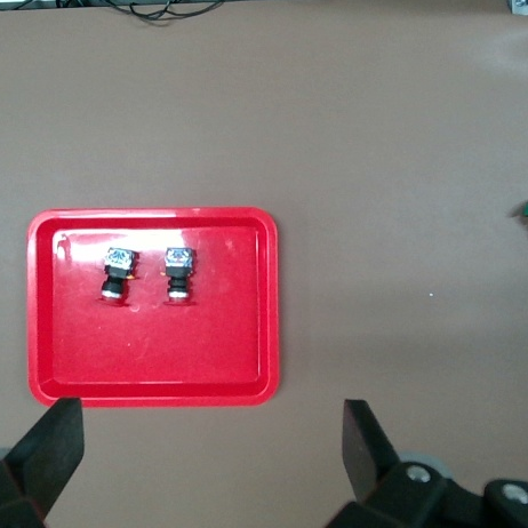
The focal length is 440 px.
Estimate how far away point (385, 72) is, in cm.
62.5
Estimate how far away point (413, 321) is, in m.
0.62
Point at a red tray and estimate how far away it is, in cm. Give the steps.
Position in the image: (144, 350)
Opposite edges: (27, 308), (276, 306)
Size in pixels = √((276 - 27)² + (308 - 306)²) = 249 px
True size ≈ 33.3 cm
Depth = focal length × true size / size in pixels = 440 × 33.3 / 249 = 58.8 cm
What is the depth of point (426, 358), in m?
0.62
